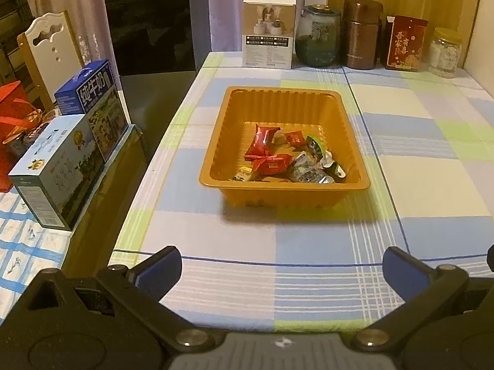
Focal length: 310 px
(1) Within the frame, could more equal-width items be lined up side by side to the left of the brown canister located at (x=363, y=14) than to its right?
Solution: Yes.
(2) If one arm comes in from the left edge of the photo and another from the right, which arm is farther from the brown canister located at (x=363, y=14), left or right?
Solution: Left.
